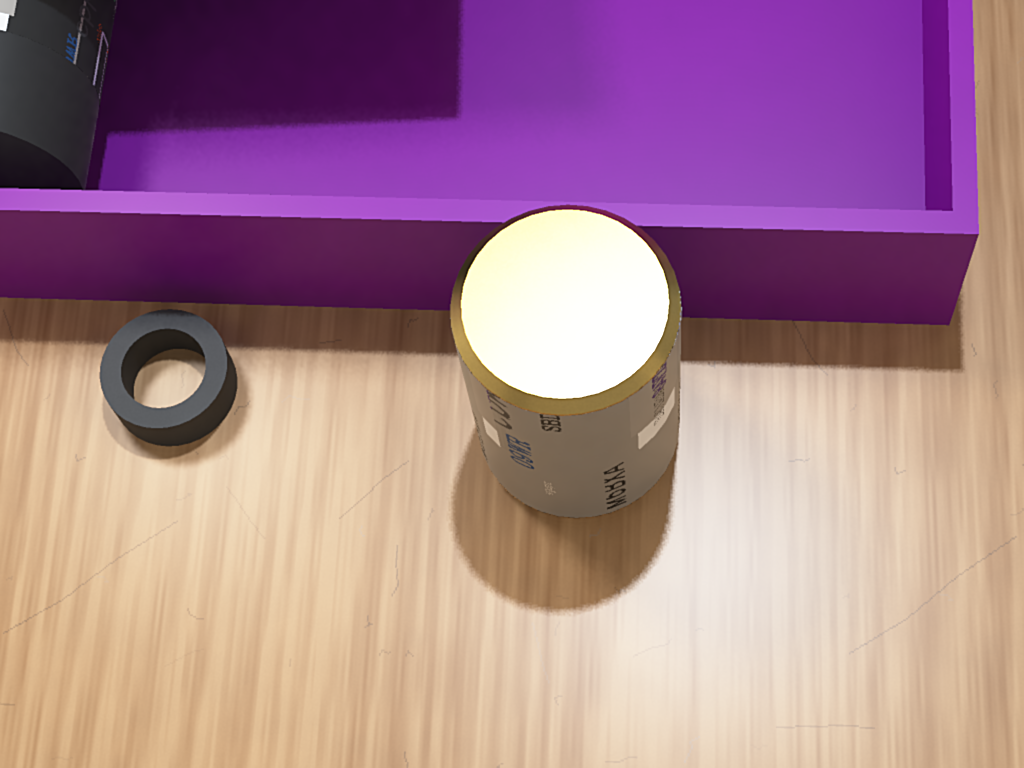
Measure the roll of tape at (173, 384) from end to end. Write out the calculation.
Physical size: about 5.2 cm
Opposite edges: (133, 319), (204, 436)
Apparent size = sqrt((204 - 133)^2 + (436 - 319)^2) = 137 px
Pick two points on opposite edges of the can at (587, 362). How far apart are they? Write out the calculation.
Physical size: about 7.2 cm
Opposite edges: (460, 362), (680, 362)
Apparent size = 680 - 460 = 220 px
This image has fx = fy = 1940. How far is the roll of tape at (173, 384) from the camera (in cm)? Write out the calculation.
Depth = focal length * physical size / apparent size = 1940 * 5.2 / 137 = 73.6 cm
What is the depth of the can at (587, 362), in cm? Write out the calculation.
Depth = focal length * physical size / apparent size = 1940 * 7.2 / 220 = 63.5 cm
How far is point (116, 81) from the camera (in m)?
0.788
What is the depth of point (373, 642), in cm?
69.3
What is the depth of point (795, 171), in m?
0.749
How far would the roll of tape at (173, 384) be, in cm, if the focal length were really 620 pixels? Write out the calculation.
Depth = focal length * physical size / apparent size = 620 * 5.2 / 137 = 23.5 cm
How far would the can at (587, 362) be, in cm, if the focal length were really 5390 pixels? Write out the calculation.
Depth = focal length * physical size / apparent size = 5390 * 7.2 / 220 = 176.4 cm
